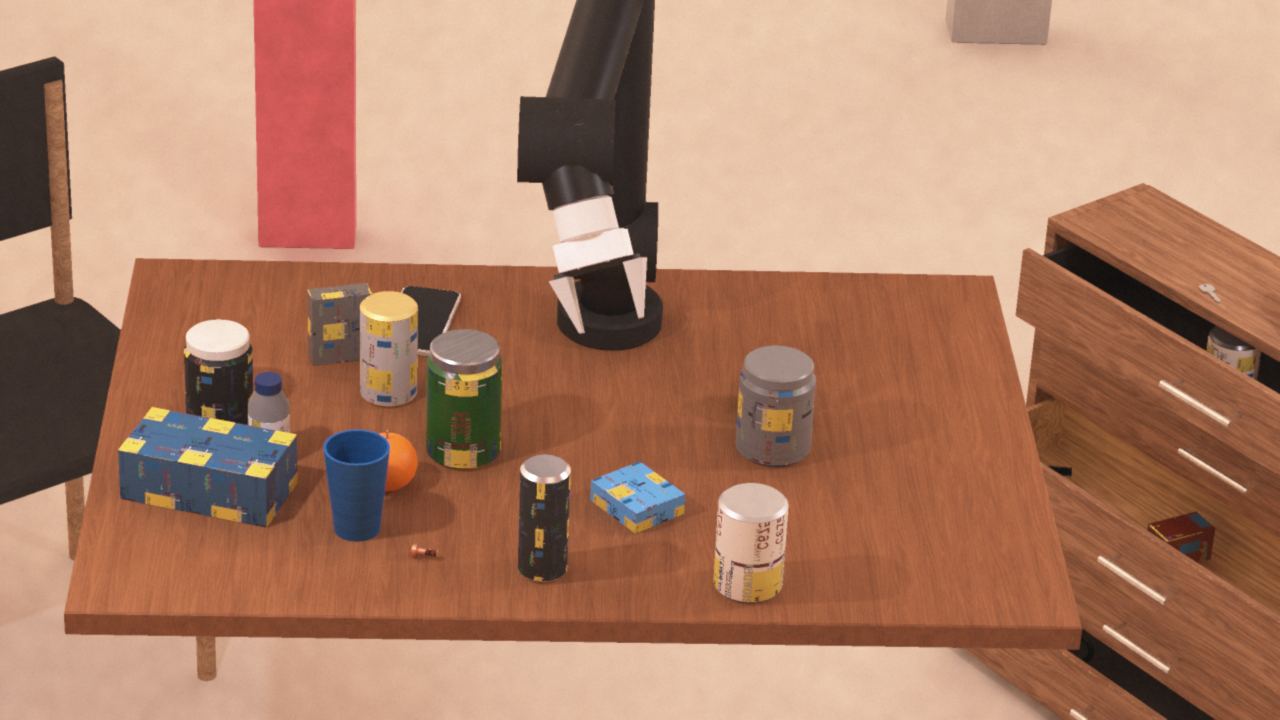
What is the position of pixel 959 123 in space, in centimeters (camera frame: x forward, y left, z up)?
(658.0, -63.4, 46.9)

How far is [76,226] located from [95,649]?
1322mm

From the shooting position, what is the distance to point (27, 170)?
4783 millimetres

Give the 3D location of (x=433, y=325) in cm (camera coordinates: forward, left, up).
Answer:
(398.7, 24.8, 4.1)

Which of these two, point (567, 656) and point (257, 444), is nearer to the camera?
point (257, 444)

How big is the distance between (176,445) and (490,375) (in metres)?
0.353

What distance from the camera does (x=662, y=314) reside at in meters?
4.012

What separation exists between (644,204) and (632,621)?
633 mm

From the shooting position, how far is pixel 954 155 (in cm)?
646.0

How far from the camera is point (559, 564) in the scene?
3.539 metres

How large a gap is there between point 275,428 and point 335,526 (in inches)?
6.00

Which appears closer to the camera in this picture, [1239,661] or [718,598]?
[718,598]

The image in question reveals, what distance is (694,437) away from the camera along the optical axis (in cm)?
381.0

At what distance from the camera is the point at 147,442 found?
3632mm

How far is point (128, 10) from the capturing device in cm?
687.0

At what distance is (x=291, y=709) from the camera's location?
4.849 meters

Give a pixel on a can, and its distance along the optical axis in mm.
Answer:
(544, 518), 3500 mm

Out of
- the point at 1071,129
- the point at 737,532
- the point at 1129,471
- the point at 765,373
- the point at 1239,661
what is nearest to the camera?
the point at 737,532
